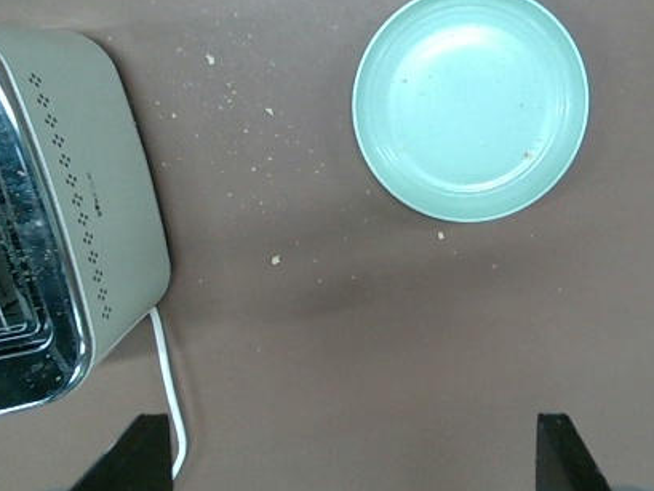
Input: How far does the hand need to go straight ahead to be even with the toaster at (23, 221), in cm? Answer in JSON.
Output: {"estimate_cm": 20.4}
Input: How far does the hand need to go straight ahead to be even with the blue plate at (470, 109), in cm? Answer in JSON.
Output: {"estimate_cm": 38.4}
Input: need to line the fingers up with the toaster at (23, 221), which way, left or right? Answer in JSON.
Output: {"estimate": "left"}
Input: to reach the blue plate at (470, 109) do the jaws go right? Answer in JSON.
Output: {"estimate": true}
